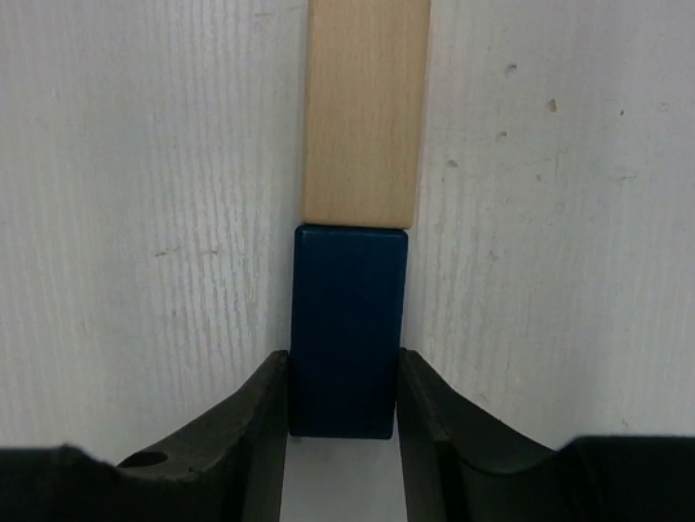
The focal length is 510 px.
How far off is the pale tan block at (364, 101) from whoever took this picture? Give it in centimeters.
13.1 centimeters.

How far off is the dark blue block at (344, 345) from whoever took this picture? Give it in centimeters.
13.5 centimeters.

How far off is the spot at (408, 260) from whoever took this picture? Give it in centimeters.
14.7 centimeters.

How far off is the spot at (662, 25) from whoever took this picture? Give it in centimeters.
14.2 centimeters.

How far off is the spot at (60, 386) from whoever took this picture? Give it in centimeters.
14.8 centimeters.

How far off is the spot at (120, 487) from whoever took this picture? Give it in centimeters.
4.0 centimeters.

